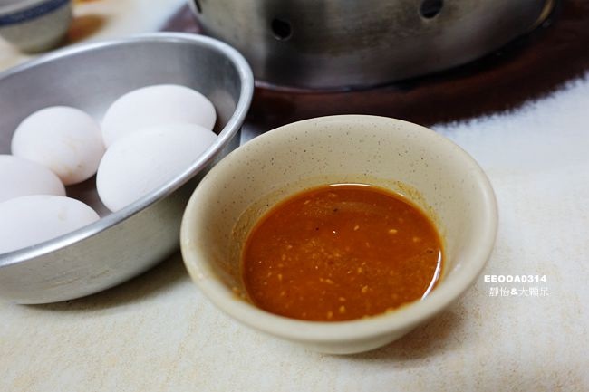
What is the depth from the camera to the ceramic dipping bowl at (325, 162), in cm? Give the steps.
Edges: (180, 228), (498, 228)
Physical size parallel to the image plane ~ 12.1 cm
Apparent size = 498 - 180 = 318 px
Focal length ~ 460 px
Distance = focal length * physical size / apparent size = 460 * 12.1 / 318 = 17.5 cm
